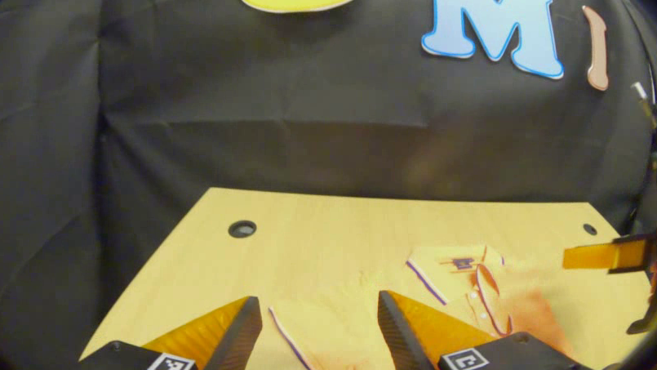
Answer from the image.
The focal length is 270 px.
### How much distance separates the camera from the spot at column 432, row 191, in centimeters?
59.0

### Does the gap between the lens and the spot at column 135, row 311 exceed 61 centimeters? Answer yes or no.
No.

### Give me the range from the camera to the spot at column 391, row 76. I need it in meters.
0.500

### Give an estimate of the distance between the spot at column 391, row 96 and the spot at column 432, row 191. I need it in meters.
0.268

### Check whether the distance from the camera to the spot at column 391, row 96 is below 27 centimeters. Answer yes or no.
No.

